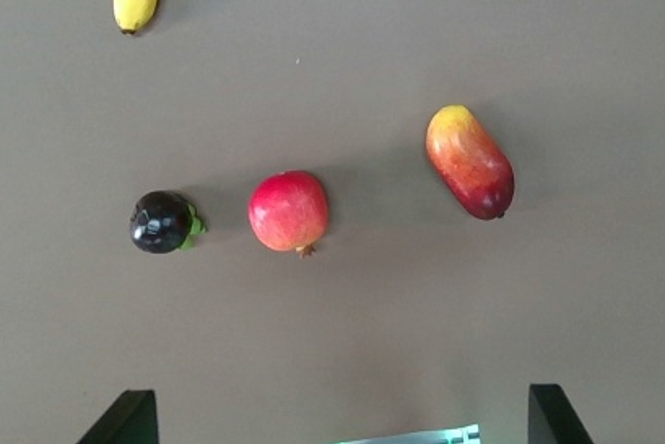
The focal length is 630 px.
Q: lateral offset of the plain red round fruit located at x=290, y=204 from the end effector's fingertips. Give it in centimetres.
Just about 8.2 cm to the left.
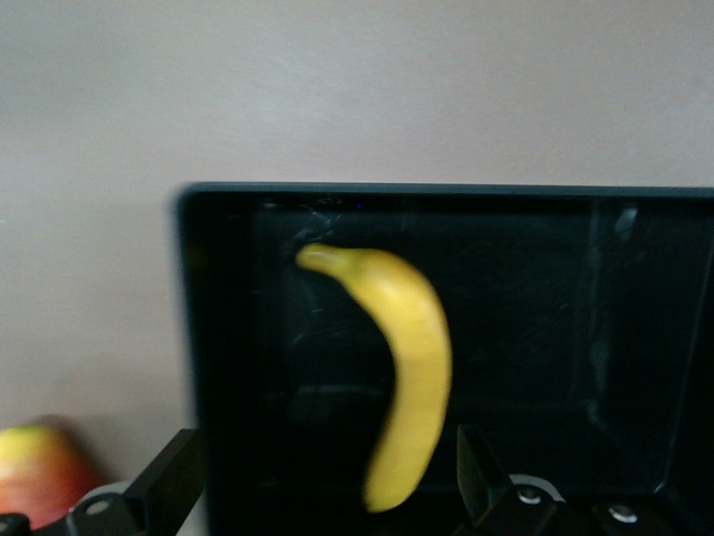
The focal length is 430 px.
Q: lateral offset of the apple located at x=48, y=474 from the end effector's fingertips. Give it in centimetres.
Just about 19.8 cm to the left.
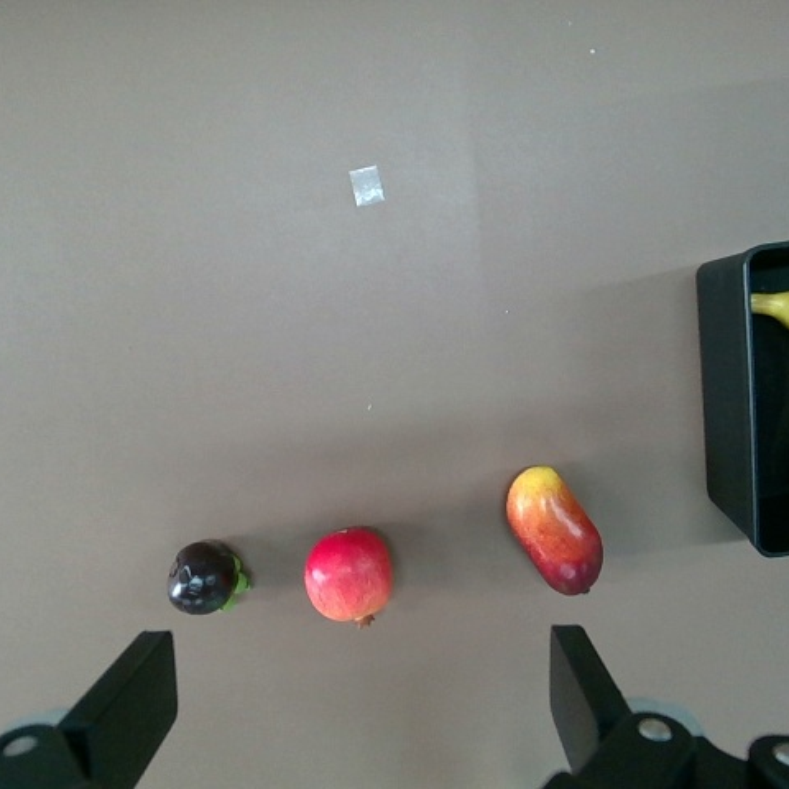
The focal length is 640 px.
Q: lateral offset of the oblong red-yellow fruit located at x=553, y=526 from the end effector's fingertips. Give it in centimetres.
Just about 13.5 cm to the right.
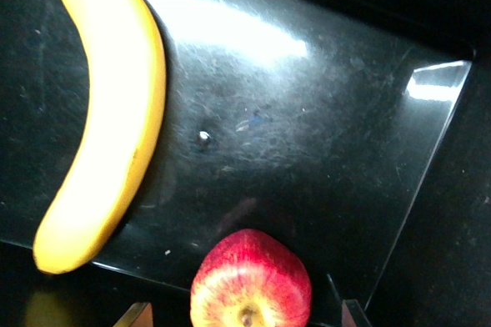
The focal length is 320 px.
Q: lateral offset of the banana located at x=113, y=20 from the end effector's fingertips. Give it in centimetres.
Just about 7.0 cm to the left.
